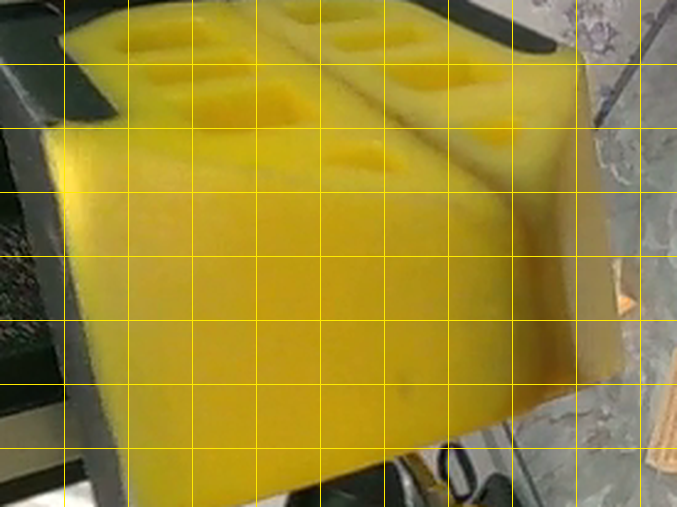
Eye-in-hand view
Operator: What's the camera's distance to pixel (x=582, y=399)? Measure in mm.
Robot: Roughly 552 mm.
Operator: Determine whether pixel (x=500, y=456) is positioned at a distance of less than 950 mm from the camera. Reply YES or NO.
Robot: YES.
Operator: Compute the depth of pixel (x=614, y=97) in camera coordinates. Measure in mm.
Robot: Roughly 702 mm.
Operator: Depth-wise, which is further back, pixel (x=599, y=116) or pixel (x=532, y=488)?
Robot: Pixel (x=599, y=116).
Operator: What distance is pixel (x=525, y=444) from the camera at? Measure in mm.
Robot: Roughly 594 mm.
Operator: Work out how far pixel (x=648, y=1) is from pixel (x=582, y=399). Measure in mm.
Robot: Roughly 316 mm.
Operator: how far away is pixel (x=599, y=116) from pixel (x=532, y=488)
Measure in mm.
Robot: Roughly 296 mm.
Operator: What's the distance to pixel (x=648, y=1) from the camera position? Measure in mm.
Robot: Roughly 690 mm.
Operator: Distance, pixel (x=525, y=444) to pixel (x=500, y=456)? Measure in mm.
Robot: Roughly 25 mm.
